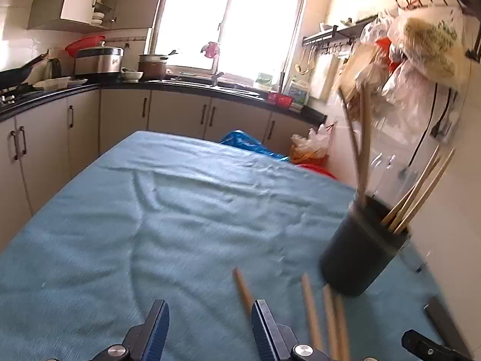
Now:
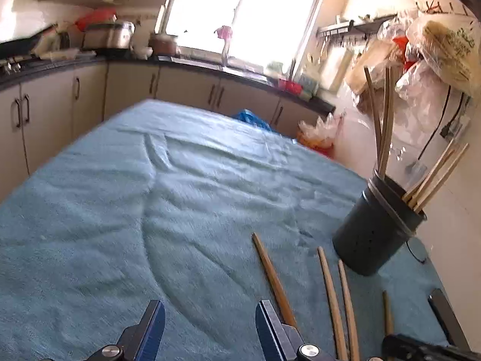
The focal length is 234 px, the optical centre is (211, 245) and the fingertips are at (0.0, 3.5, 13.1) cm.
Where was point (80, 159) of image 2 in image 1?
[73, 203]
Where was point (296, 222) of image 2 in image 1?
[280, 251]
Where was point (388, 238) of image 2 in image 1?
[374, 258]
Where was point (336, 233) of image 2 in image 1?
[321, 257]
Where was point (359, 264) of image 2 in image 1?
[345, 286]
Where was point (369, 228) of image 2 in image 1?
[353, 251]
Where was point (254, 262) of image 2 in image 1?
[234, 297]
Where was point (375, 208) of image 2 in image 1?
[358, 231]
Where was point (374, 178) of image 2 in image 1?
[356, 200]
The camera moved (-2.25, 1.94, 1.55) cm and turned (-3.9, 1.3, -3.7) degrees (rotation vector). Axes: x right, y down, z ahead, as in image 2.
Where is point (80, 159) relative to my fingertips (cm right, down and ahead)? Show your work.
Match in image 1: (73, 203)
Lens distortion: too large to triangulate
Depth ≈ 23.1 cm
Right of the camera ≈ -15.4 cm
Down from the camera ≈ -10.2 cm
From the fingertips = (right, down, depth) − fingertips = (-15.4, -10.2, 23.1) − (0.0, 3.5, 13.1) = (-15.4, -13.7, 10.0) cm
Would closing now pinch that exact spot? no
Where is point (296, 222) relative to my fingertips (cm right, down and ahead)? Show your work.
Match in image 1: (280, 251)
Lens distortion: too large to triangulate
Depth ≈ 25.6 cm
Right of the camera ≈ 9.9 cm
Down from the camera ≈ -2.7 cm
From the fingertips = (right, down, depth) − fingertips = (9.9, -2.7, 25.6) − (0.0, 3.5, 13.1) = (9.9, -6.2, 12.5) cm
Would closing now pinch that exact spot? no
